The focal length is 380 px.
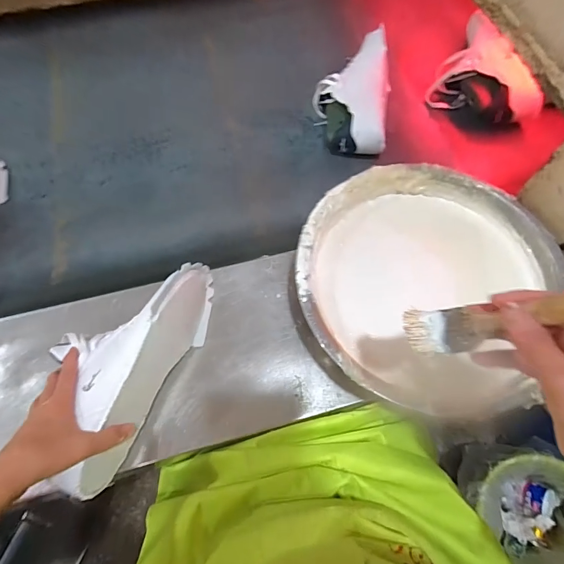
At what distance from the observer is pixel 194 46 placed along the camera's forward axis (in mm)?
829

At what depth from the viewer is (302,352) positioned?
1.681ft

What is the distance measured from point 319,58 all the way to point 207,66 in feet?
0.913

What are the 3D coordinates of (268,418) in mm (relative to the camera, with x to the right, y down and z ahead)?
(-17, 173, 476)

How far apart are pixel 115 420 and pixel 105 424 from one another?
0.037ft

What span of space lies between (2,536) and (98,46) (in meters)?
0.892

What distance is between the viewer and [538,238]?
1.611 feet

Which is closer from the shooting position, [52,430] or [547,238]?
[52,430]

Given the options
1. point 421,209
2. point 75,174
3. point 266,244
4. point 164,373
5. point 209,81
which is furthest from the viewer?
point 209,81

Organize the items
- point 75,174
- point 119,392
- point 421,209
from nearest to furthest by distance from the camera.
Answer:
point 119,392 → point 421,209 → point 75,174

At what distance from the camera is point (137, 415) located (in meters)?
0.444

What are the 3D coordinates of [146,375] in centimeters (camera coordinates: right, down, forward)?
(-15.8, 10.9, 43.9)

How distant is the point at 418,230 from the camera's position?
54.4cm

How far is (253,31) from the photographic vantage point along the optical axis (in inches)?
34.79

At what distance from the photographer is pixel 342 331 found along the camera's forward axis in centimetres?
46.9

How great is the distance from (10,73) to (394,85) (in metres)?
0.794

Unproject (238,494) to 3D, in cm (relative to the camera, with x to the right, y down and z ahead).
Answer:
(-4.9, 23.5, 41.7)

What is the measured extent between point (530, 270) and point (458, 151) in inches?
13.43

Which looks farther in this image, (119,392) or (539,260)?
(539,260)

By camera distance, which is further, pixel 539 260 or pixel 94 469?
pixel 539 260

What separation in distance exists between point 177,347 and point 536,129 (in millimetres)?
738

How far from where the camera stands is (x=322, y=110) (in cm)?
73.6

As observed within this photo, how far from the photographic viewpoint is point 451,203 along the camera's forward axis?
0.544m
